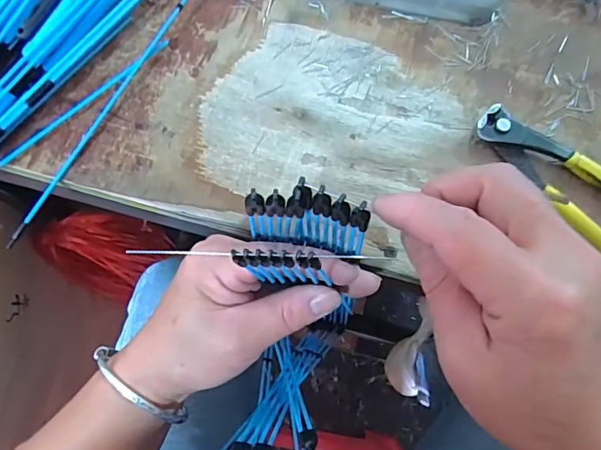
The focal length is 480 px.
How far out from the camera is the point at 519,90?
33.6cm

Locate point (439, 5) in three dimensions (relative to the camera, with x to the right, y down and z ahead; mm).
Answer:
(99, -156, 339)

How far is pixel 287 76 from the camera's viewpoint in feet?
1.115

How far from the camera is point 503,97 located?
33.4cm

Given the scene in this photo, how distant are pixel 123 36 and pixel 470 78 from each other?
248 millimetres

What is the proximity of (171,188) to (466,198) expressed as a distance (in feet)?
0.665

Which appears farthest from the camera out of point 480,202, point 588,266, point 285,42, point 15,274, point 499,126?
point 15,274

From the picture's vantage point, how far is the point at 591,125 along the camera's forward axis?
1.082 feet

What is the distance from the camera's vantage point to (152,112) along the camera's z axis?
33.0 centimetres

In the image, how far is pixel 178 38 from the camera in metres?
0.347

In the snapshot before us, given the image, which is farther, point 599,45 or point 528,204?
point 599,45

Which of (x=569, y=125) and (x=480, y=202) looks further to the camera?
(x=569, y=125)

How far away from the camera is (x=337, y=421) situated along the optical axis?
0.997 m

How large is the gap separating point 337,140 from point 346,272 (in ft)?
0.418

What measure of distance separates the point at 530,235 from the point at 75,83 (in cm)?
30.5

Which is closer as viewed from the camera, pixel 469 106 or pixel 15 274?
pixel 469 106

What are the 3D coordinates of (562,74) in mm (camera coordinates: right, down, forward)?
(190, -109, 341)

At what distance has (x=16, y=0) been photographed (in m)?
0.295

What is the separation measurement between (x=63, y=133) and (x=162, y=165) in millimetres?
70

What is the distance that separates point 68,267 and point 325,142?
0.370m

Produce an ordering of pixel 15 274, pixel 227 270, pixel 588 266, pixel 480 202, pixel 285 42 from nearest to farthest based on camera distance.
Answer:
1. pixel 588 266
2. pixel 480 202
3. pixel 227 270
4. pixel 285 42
5. pixel 15 274

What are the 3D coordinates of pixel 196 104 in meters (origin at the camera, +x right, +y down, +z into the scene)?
(-0.070, -0.083, 0.333)

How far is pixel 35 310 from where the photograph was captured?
0.533 m
